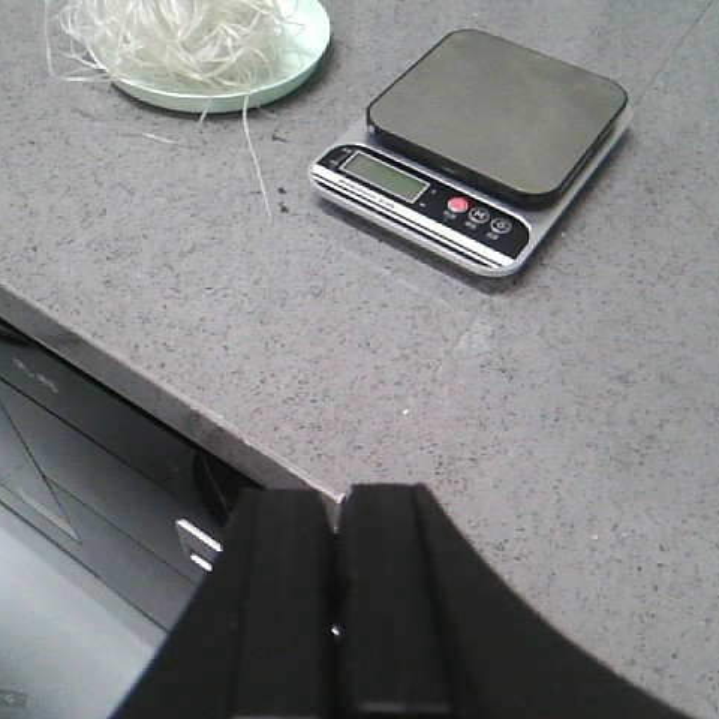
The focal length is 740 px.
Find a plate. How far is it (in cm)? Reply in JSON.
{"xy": [294, 71], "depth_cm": 53.3}
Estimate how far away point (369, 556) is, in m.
0.094
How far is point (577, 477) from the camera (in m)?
0.363
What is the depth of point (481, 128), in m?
0.472
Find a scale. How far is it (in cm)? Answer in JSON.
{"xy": [480, 146], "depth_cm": 46.1}
